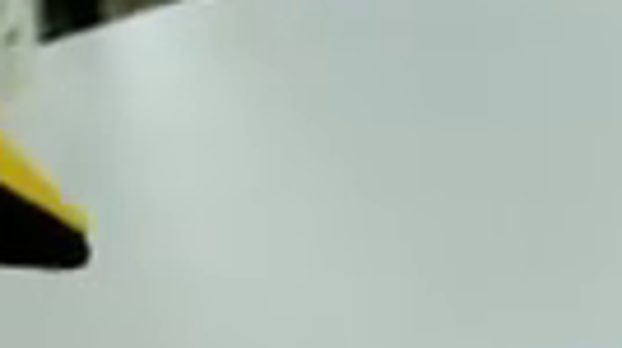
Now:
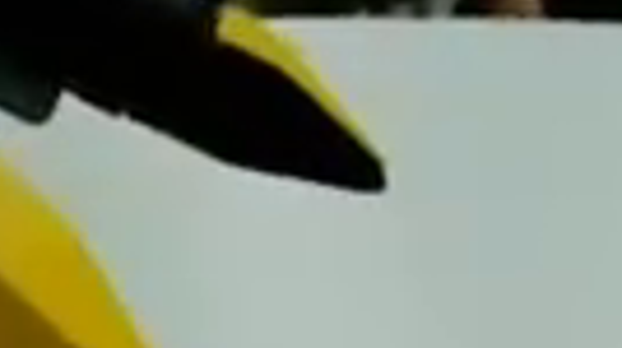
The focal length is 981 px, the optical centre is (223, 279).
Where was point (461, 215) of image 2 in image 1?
[327, 175]
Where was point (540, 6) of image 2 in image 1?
out of view
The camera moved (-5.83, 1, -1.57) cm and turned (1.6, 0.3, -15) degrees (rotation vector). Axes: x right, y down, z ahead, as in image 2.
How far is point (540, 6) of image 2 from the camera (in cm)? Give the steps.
In image 1: out of view, so can't triangulate
Depth ≈ 205.0 cm
